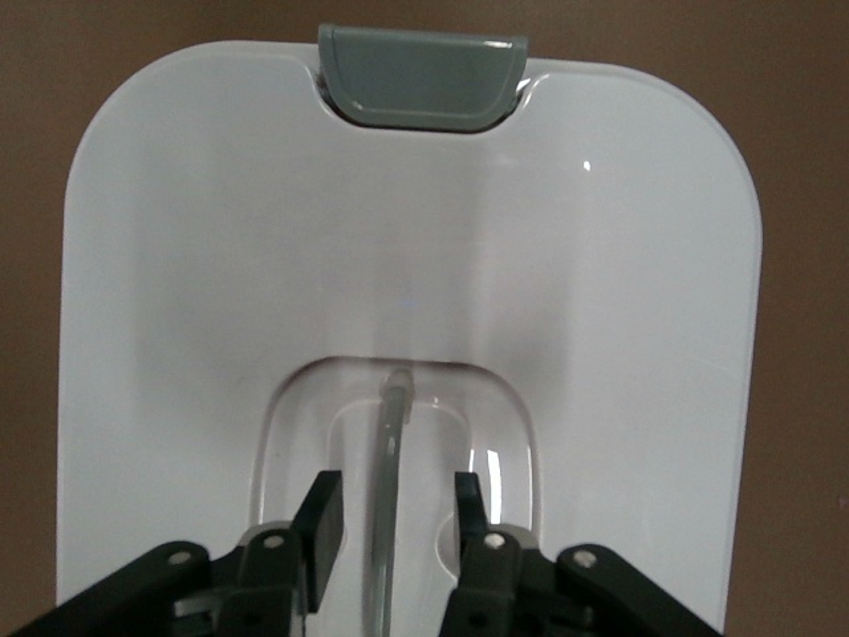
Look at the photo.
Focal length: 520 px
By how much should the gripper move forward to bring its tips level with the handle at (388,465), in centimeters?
0.7 cm
